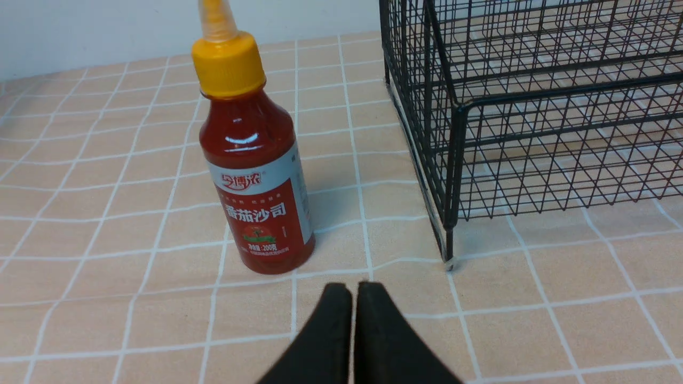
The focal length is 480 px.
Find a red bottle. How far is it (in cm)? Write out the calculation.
Location: (253, 165)
Opposite edges: (202, 150), (291, 119)
Size in the image = √((291 − 202)² + (150 − 119)²) = 94 px
True size ≈ 4.9 cm
Distance from the camera = focal length × true size / size in the image = 480 × 4.9 / 94 = 25.0 cm
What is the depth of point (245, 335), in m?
0.27
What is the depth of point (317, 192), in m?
0.36
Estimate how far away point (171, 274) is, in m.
0.31
